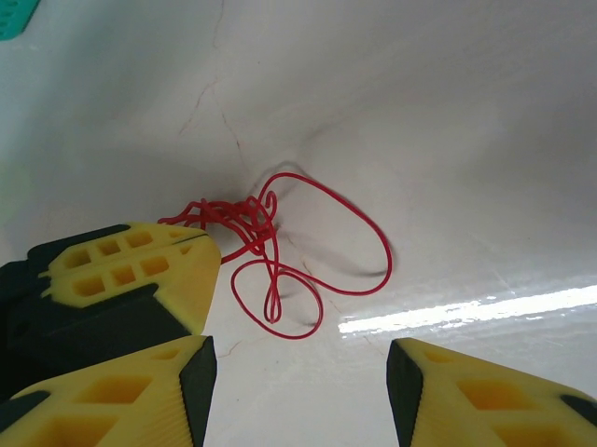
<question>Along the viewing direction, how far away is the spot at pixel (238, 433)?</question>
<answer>It's roughly 25.6 cm from the lens.</answer>
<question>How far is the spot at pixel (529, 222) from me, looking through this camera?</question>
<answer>Around 13.1 cm.</answer>
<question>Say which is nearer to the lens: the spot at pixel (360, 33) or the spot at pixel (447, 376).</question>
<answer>I'd say the spot at pixel (447, 376).</answer>
